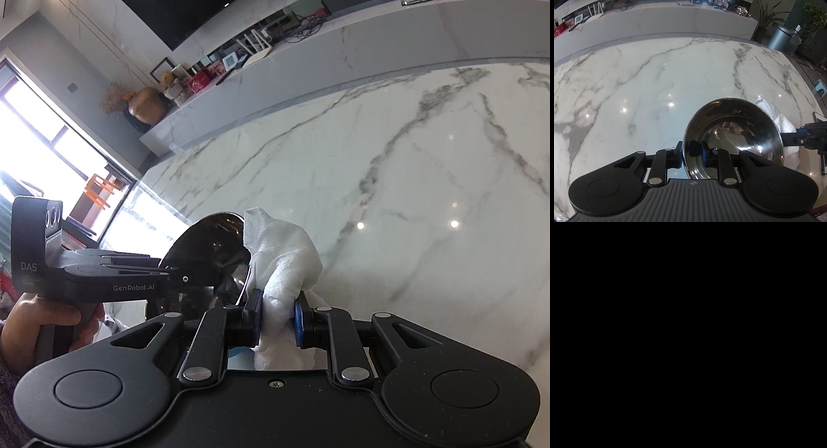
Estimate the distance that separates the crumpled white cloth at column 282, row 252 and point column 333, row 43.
131.2 centimeters.
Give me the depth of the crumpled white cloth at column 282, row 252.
14.3 centimeters.
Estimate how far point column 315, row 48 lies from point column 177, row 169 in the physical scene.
99.6 centimeters.
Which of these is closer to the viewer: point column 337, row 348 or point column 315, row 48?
Point column 337, row 348.
